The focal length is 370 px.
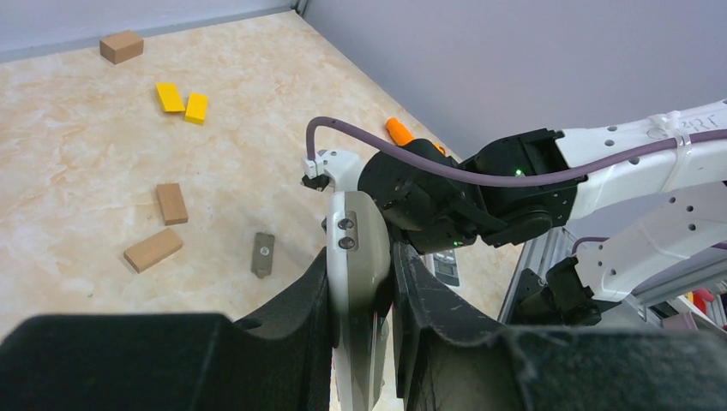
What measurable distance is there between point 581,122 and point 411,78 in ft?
1.19

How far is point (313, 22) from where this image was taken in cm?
88.6

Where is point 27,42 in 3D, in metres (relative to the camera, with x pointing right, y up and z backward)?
(-0.434, 0.207, -0.466)

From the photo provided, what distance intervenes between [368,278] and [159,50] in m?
0.62

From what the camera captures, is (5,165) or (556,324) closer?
(5,165)

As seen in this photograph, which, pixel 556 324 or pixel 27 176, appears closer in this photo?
pixel 27 176

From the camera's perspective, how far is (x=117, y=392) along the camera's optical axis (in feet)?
0.10

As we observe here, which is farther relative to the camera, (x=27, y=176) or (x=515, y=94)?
(x=515, y=94)

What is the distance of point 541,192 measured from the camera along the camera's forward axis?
0.907 feet

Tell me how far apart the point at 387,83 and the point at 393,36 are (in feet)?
0.34

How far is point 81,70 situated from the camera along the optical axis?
48.3 centimetres

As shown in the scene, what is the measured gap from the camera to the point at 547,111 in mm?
729

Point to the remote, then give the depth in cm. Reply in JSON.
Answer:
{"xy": [355, 235], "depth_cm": 12.1}

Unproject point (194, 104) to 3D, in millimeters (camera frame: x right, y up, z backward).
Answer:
(-250, 145, -525)

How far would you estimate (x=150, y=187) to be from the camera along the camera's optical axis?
43.8 centimetres

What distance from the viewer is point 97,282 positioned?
0.36 metres

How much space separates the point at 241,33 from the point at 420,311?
73.8 centimetres

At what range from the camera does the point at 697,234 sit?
0.38 metres
